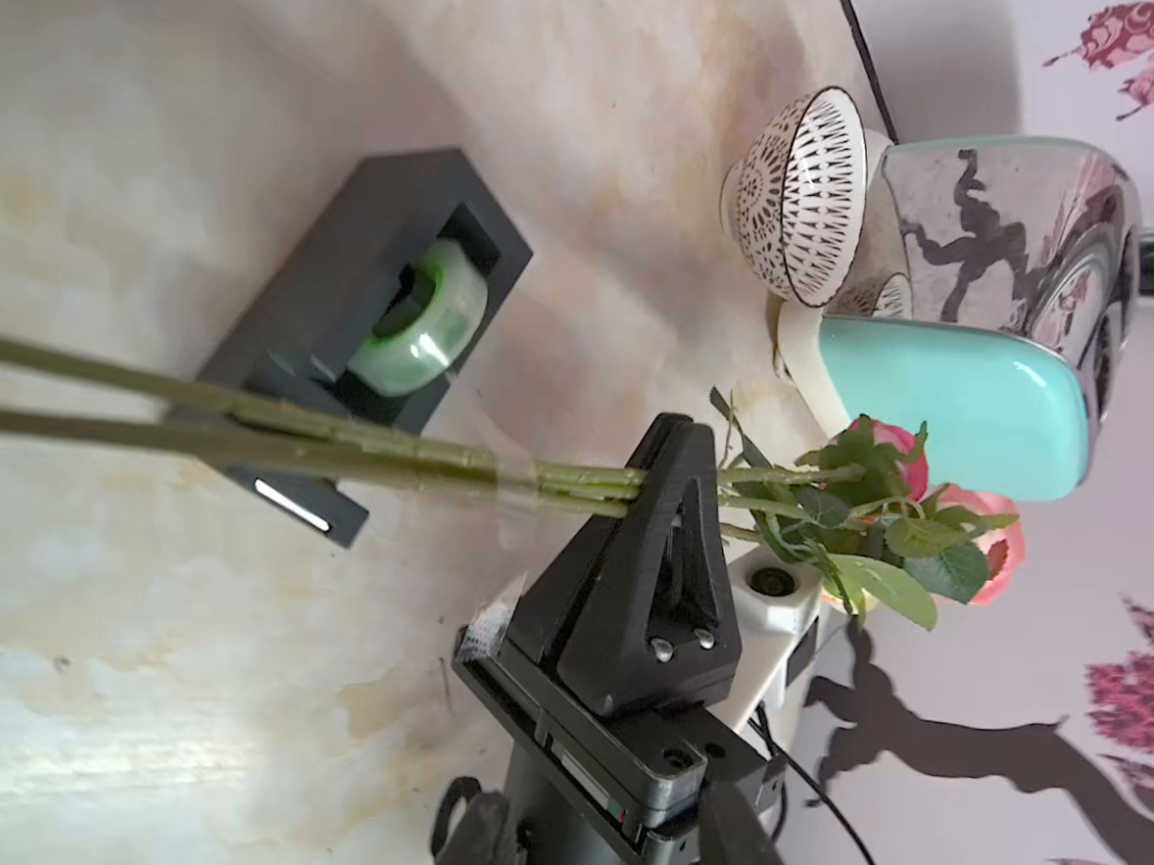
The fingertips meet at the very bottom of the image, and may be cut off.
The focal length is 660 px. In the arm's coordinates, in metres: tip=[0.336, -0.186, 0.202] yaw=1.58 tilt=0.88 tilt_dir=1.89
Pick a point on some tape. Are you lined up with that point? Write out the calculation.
Tape: at (419, 338)
Spot straight below the gripper: (166, 537)
Offset right in the picture ≈ 0.054 m
Offset up in the picture ≈ 0.060 m
Picture right, in the arm's axes = (cos(yaw), sin(yaw)) = (cos(1.58), sin(1.58)) = (-0.009, 1.000)
Picture up, in the arm's axes = (-sin(yaw), cos(yaw)) = (-1.000, -0.009)
Move = offset right × picture right + offset up × picture up = 0.054 × (-0.009, 1.000) + 0.060 × (-1.000, -0.009) = (-0.060, 0.053) m
New position = tip + move = (0.336, -0.186) + (-0.060, 0.053) = (0.276, -0.133) m
Distance to move = √((-0.060)² + 0.053²) = 0.080 m
Lined up (within 0.02 m)? 0.080 ≥ 0.02, so no
